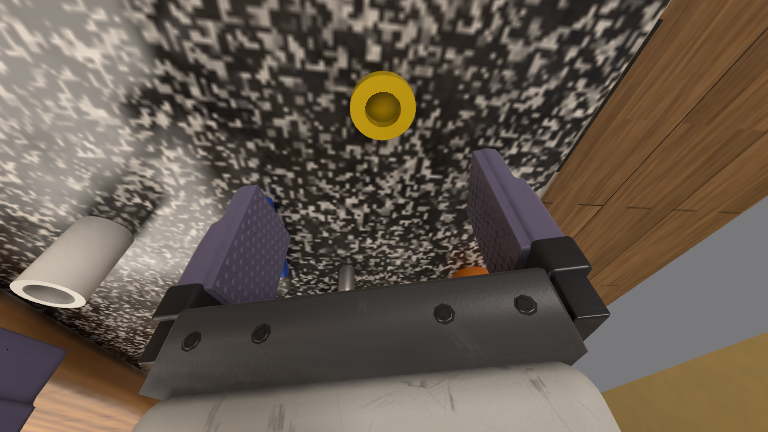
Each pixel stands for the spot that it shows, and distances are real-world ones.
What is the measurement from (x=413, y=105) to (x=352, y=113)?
0.037 m

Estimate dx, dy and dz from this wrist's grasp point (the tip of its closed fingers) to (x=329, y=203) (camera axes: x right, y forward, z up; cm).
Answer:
(-3.9, 9.4, 0.2)

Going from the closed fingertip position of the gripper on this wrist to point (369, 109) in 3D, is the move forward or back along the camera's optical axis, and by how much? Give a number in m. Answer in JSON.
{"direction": "forward", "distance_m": 0.039}

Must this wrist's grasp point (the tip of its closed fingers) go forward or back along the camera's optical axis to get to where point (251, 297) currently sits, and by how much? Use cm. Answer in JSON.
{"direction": "back", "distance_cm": 2.7}

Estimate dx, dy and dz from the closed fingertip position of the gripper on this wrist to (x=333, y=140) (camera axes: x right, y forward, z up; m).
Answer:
(-0.028, 0.053, 0.043)

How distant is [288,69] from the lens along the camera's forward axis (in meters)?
0.152

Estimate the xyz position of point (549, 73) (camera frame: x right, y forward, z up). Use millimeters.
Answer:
(98, 160, 85)

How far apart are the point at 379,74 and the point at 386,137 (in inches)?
1.50

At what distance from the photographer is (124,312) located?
1.108ft

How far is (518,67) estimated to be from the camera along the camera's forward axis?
6.19 inches

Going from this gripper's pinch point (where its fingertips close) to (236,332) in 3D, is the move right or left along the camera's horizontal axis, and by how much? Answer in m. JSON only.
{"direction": "left", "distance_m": 0.029}

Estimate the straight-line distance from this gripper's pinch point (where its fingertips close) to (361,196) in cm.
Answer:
9.1

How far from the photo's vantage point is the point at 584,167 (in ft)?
4.570

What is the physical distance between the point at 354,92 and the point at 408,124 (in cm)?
3.8

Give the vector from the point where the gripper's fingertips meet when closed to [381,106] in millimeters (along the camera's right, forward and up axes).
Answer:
(5, 38, 61)

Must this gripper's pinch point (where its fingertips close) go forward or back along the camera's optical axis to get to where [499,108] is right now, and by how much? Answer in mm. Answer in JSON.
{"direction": "forward", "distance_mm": 43}

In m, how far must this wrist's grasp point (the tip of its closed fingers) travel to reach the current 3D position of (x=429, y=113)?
0.081

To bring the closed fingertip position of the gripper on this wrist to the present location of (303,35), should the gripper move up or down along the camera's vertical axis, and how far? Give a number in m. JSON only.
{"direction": "up", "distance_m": 0.086}

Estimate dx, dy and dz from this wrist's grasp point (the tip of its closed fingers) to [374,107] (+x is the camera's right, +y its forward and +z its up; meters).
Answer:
(0.001, 0.039, 0.060)

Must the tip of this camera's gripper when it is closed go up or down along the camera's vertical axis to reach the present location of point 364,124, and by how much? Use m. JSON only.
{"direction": "up", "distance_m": 0.049}
